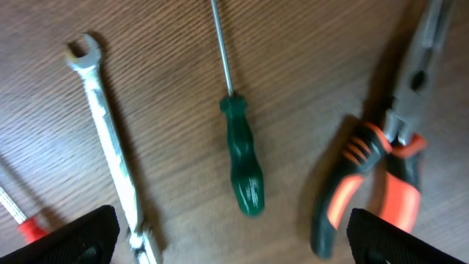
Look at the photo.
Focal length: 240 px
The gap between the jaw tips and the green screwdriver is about 1.7 inches.
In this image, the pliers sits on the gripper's right.
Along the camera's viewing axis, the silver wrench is 5.1 inches out.
